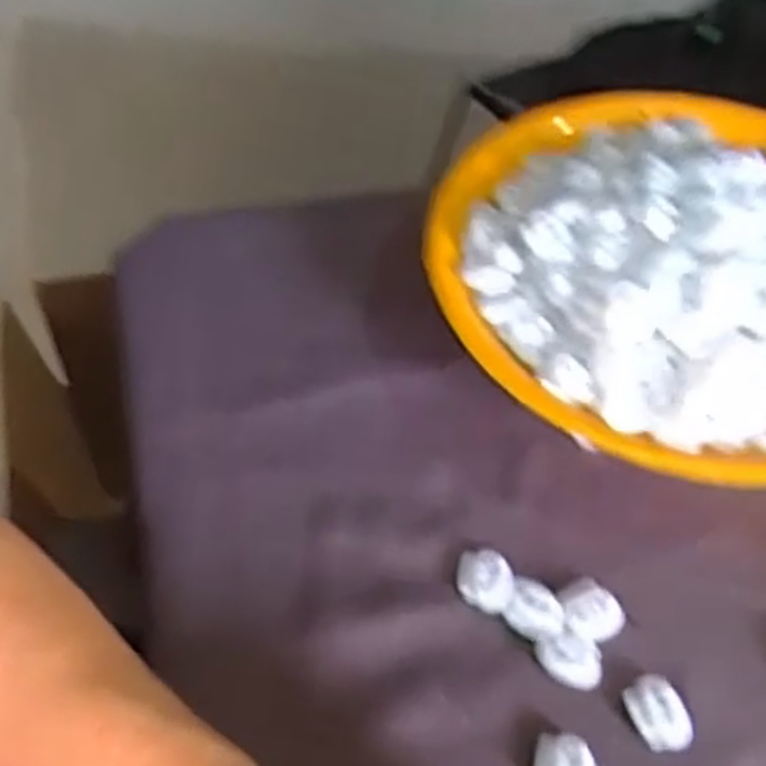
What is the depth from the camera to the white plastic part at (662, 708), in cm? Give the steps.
Opposite edges: (637, 678), (681, 751)
Real size parallel to the image plane ≈ 3.1 cm
Size in pixels = √((681 - 637)² + (751 - 678)²) = 85 px
Focal length ≈ 930 px
Distance from the camera = focal length × real size / size in pixels = 930 × 3.1 / 85 = 33.9 cm
